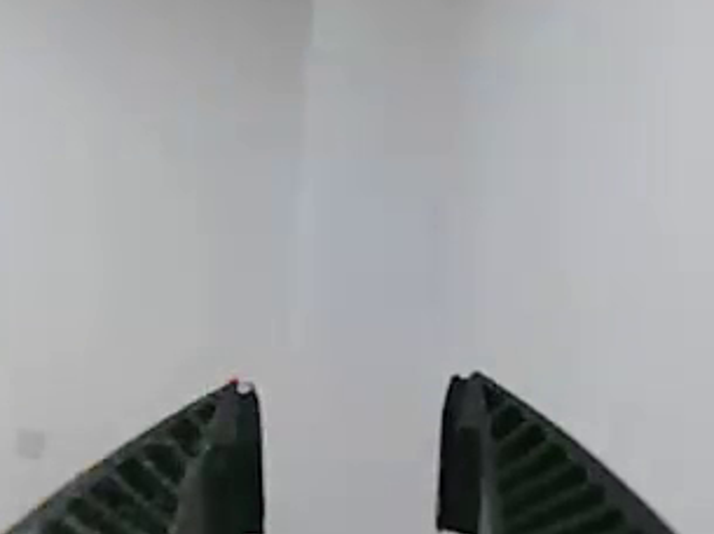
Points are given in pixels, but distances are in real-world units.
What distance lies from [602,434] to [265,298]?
3.771 feet

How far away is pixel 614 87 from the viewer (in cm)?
135.0

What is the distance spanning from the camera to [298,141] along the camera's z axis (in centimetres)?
233.6

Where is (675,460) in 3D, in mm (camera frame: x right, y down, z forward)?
(325, 197, 1106)

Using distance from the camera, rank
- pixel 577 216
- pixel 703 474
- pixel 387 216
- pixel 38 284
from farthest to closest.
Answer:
1. pixel 38 284
2. pixel 387 216
3. pixel 577 216
4. pixel 703 474

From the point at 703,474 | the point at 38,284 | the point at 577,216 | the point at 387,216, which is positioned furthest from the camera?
the point at 38,284

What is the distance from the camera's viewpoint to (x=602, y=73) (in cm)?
138.6

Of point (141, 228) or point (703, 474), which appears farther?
point (141, 228)

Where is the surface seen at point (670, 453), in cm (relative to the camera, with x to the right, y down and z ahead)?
(32.2, 19.1, 111.2)

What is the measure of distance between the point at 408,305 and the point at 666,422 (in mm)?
838

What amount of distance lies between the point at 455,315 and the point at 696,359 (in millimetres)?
723

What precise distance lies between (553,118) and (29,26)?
133.2 centimetres

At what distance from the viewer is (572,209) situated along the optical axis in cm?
141.8

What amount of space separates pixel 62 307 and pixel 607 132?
1337mm

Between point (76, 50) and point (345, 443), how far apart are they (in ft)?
3.55

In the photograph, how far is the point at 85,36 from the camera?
2.33 meters

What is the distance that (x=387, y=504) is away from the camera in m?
1.85

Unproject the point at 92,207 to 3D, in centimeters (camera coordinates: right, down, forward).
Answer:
(-57.4, -13.0, 228.9)

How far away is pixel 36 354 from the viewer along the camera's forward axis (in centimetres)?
224.0

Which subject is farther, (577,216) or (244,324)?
(244,324)

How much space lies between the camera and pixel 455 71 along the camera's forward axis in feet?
6.63

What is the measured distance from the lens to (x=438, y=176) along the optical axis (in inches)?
78.07
